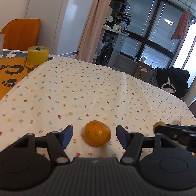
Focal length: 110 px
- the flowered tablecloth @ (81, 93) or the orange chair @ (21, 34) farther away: the orange chair
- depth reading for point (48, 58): 39.2 centimeters
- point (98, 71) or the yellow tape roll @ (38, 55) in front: the yellow tape roll @ (38, 55)
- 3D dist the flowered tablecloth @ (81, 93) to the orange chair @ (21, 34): 91.7 centimeters
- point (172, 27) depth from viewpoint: 179.7 centimeters
